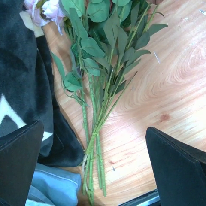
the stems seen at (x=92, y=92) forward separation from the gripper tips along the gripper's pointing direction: 5 inches.
